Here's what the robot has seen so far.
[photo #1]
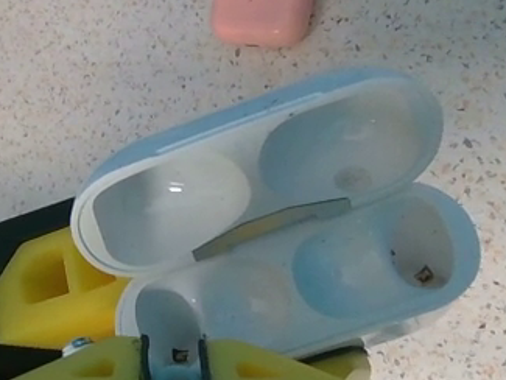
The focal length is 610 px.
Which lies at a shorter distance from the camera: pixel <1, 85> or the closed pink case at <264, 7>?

Pretty sure it's the closed pink case at <264, 7>.

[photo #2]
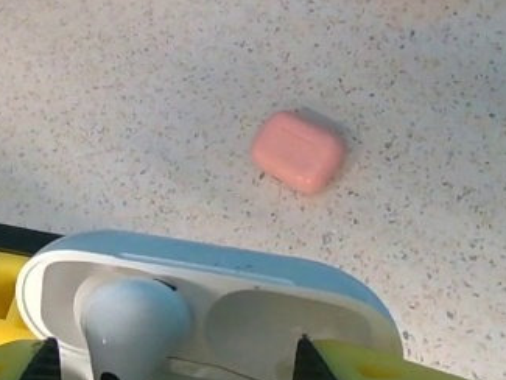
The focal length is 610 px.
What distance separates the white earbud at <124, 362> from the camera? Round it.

Close to 9 cm.

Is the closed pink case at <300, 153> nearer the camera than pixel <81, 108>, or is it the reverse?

I'd say the closed pink case at <300, 153>.

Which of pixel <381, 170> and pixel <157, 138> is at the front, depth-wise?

Pixel <381, 170> is nearer.

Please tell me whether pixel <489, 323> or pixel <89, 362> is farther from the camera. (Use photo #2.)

It would be pixel <489, 323>.

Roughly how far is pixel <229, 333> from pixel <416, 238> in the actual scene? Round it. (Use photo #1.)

Straight line: 3 cm.

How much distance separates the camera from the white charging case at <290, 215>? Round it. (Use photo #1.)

That's 10 cm.

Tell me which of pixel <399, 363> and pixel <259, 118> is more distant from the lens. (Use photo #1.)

It's pixel <399, 363>.

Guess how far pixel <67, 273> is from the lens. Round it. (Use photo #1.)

Estimated at 12 cm.

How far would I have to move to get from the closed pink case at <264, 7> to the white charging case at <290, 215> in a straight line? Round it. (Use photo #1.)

~25 cm

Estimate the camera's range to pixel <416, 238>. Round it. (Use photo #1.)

Depth: 10 cm.

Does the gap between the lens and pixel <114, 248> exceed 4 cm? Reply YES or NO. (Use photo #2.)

YES

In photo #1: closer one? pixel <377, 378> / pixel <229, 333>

Pixel <229, 333>, it seems.

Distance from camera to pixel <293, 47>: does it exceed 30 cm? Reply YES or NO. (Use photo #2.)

YES

